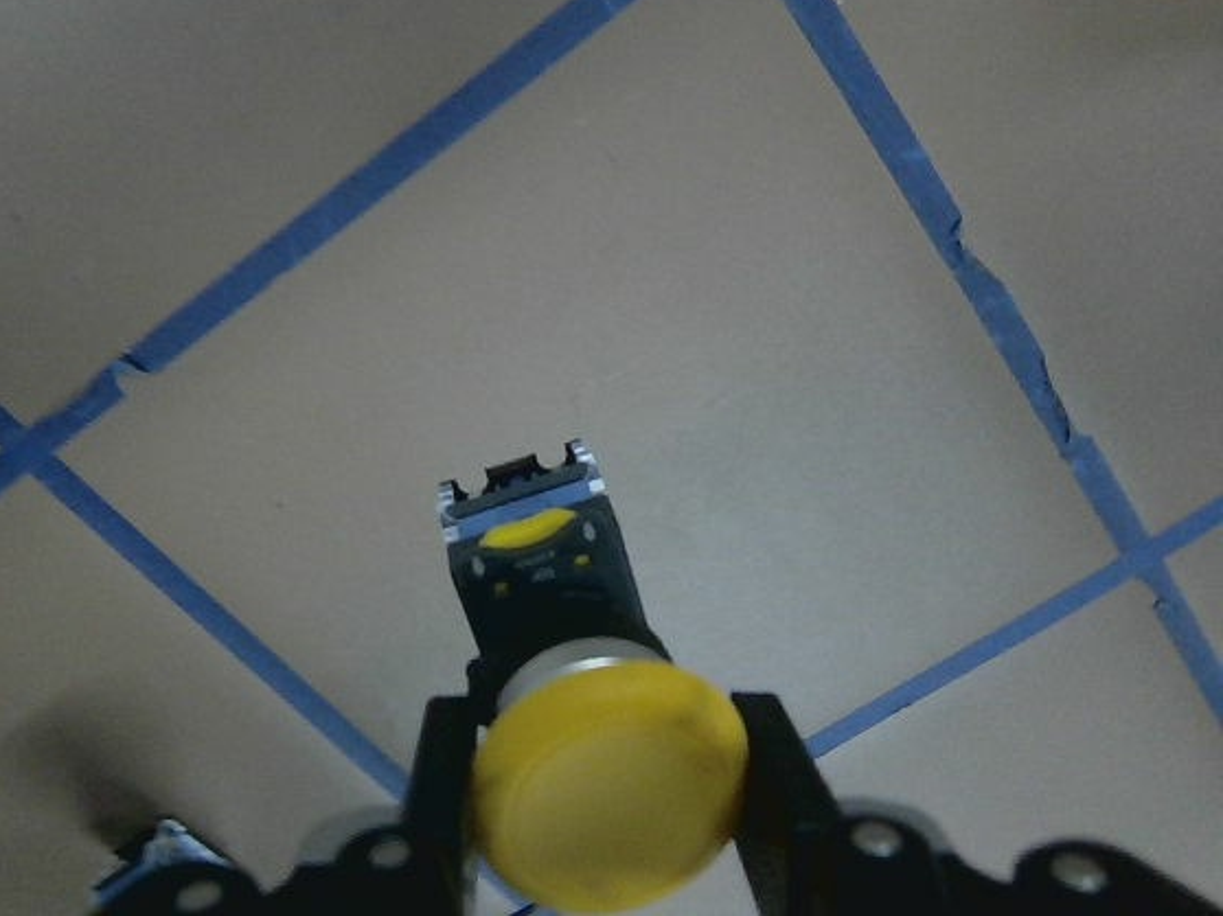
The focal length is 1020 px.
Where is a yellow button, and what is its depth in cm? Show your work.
Location: (612, 772)
Edges: (472, 786), (741, 786)
Apparent size = 741 − 472 = 269 px
Actual size ≈ 3.6 cm
Depth = focal length × actual size / apparent size = 1020 × 3.6 / 269 = 13.7 cm
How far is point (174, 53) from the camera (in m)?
0.249
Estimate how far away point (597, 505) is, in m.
0.177
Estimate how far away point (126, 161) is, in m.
0.259
